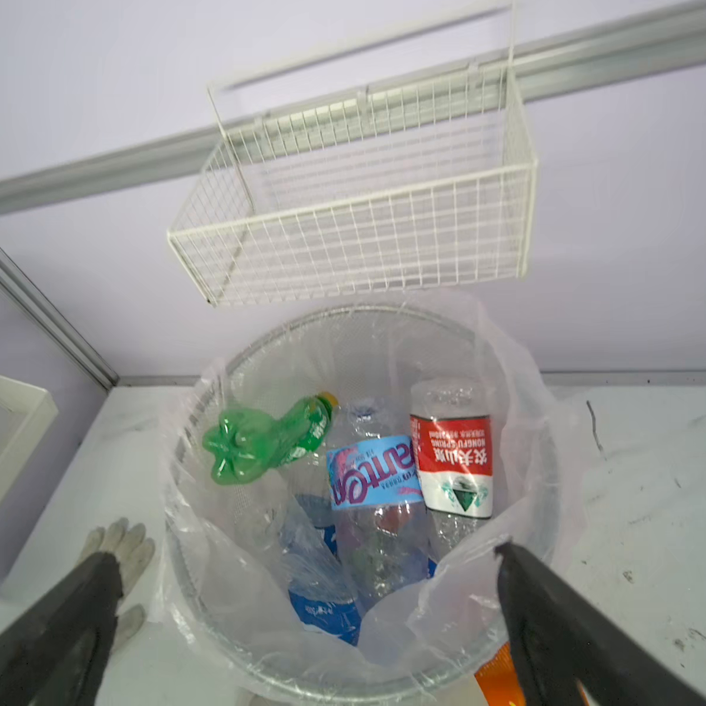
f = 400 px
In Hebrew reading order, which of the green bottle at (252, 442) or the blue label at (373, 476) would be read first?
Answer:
the blue label
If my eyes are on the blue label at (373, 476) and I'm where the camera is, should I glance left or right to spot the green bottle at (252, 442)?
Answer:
left
